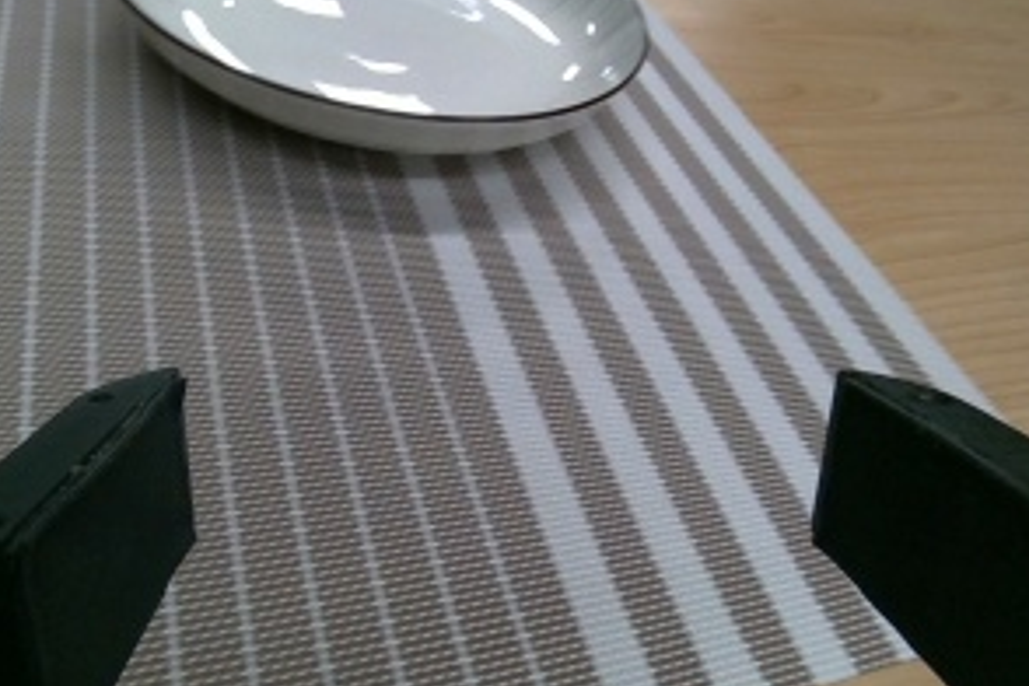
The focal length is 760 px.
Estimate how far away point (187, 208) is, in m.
0.205
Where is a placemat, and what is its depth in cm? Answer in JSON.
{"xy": [512, 344], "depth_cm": 19.7}
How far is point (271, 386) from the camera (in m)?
0.173
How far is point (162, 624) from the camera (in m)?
0.136
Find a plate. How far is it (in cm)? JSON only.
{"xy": [404, 47], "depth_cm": 28.1}
